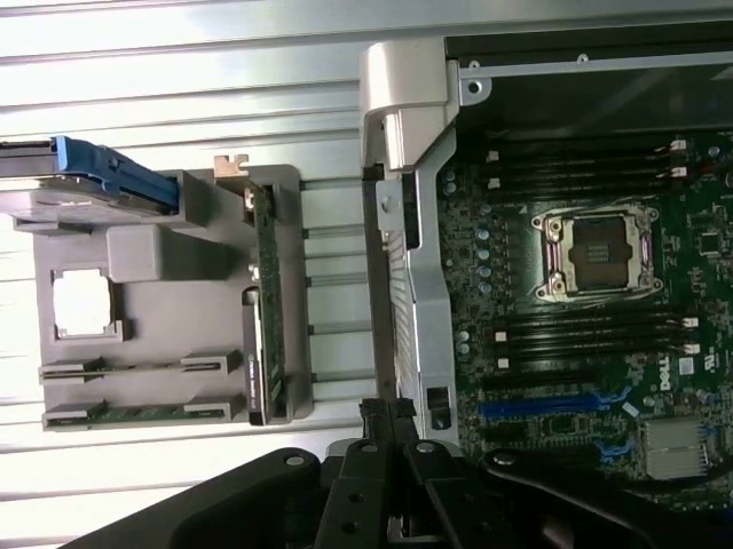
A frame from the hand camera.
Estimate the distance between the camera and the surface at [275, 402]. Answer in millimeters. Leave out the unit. 312
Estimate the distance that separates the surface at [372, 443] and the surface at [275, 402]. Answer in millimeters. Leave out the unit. 214
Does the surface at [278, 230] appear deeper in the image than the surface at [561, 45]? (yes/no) Yes.
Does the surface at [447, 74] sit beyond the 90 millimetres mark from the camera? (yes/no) Yes.
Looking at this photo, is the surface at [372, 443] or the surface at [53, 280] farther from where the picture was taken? surface at [53, 280]
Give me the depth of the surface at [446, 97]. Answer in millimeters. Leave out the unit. 202
